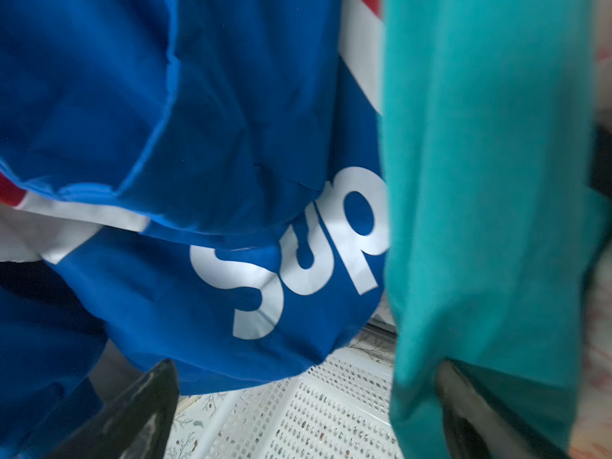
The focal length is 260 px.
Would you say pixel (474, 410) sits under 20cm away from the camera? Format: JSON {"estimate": true}
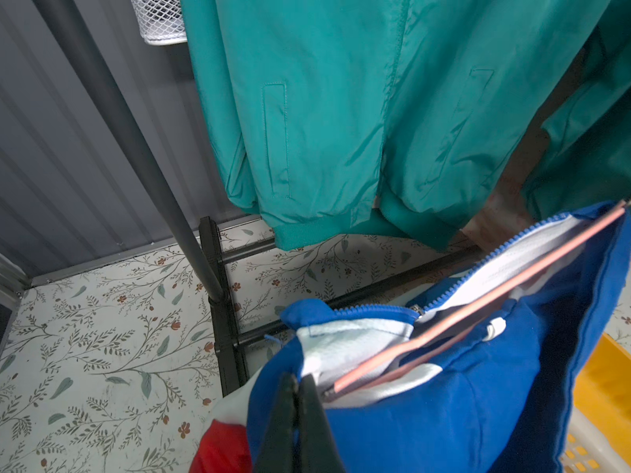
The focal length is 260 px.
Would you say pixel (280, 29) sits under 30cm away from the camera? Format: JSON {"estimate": true}
